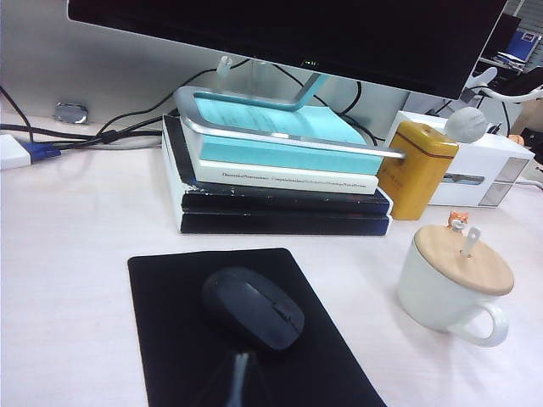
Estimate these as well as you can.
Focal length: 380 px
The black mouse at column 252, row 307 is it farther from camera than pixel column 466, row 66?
No.

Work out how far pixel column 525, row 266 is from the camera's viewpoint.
Roughly 23 inches.

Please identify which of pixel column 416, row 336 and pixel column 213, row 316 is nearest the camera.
Pixel column 213, row 316.

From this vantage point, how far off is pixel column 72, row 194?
Roughly 17 inches.

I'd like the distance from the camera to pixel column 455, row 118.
Roughly 25 inches.

